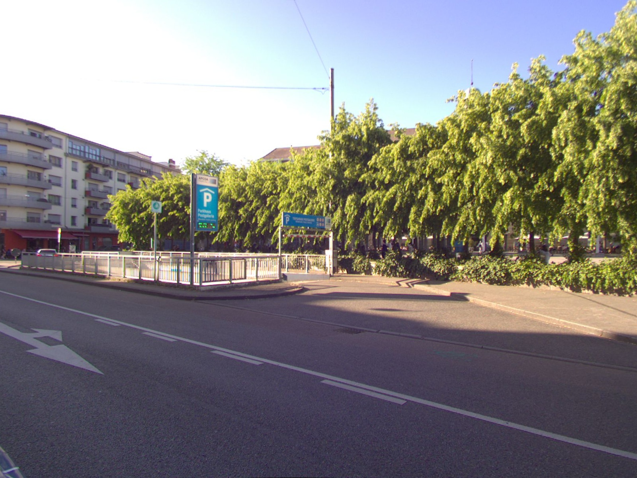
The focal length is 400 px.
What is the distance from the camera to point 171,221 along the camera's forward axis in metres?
32.5

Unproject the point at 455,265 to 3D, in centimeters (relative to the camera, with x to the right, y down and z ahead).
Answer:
(546, 103, 1626)

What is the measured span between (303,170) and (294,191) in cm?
134

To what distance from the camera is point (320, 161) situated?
2303cm

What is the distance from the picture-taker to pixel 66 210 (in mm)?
58442

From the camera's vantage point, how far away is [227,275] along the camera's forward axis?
46.1ft

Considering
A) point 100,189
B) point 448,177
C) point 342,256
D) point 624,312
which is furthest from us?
point 100,189

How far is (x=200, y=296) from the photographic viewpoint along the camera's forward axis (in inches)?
480

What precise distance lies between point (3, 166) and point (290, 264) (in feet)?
157

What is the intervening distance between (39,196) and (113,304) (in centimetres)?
5588

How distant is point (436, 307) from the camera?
417 inches

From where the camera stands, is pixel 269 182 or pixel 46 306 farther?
pixel 269 182

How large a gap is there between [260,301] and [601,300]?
925 centimetres

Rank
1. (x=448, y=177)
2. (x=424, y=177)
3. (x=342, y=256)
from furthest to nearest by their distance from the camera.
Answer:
(x=342, y=256) > (x=424, y=177) > (x=448, y=177)

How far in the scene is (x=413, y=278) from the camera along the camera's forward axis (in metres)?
17.9

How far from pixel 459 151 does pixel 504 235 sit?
3528 millimetres

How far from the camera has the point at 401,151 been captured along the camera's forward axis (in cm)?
1756

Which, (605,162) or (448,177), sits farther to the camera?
(448,177)

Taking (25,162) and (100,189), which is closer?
(25,162)

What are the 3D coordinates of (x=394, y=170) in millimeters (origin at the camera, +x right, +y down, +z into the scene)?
(3274, -2896, 17491)

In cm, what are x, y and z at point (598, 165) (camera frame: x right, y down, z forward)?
(802, -205, 1192)

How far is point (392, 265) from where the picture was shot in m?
18.3

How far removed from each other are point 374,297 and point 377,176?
26.5 feet
